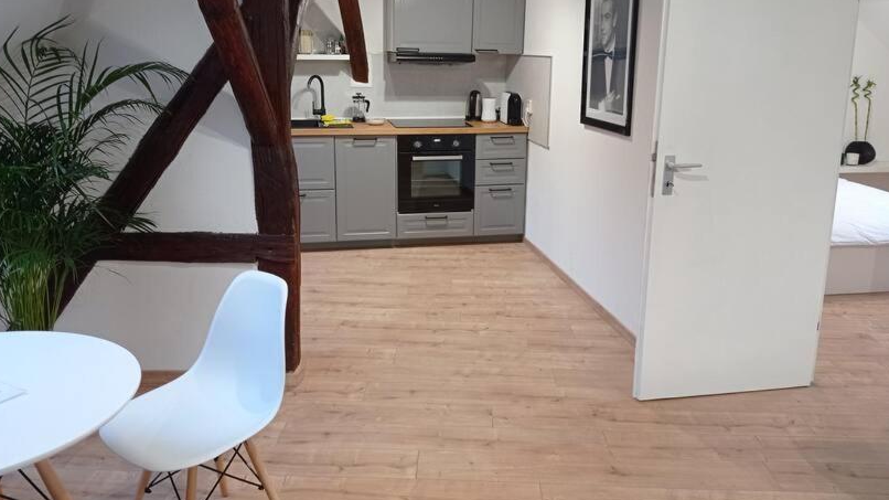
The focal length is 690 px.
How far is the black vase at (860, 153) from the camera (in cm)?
568.0
